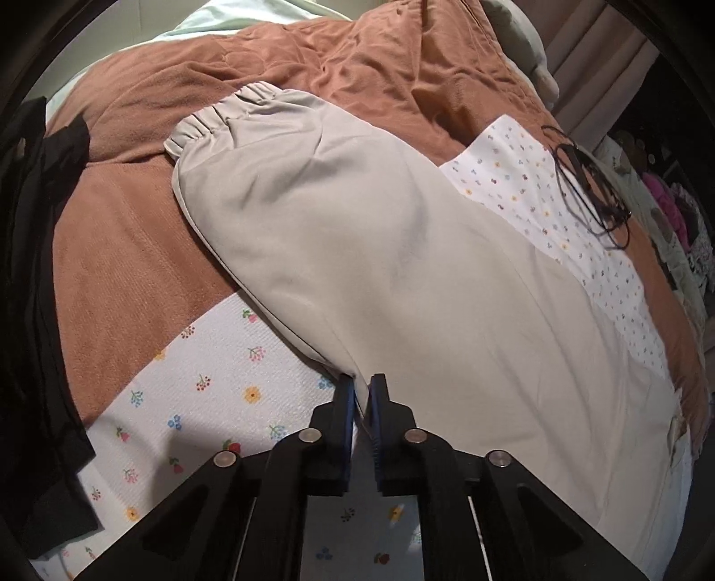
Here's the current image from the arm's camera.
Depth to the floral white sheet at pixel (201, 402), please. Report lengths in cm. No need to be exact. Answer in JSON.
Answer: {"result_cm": 10}
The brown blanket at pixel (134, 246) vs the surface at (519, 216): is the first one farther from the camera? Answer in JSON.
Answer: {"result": false}
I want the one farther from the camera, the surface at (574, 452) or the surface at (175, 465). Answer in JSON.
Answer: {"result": "surface at (574, 452)"}
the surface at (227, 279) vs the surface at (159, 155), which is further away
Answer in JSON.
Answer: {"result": "surface at (159, 155)"}
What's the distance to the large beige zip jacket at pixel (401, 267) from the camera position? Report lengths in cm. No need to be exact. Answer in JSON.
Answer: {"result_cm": 15}
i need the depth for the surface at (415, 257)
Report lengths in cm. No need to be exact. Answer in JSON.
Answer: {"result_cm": 16}
